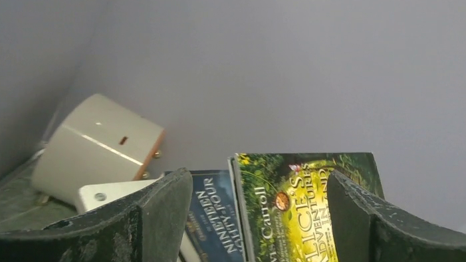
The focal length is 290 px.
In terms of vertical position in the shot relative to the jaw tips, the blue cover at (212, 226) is further down.
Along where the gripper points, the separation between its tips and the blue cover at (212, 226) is 5.5 centimeters.
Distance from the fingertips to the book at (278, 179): 11.3 centimeters.
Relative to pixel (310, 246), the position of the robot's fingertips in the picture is higher.
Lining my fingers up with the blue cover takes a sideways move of 6.4 centimeters to the left.
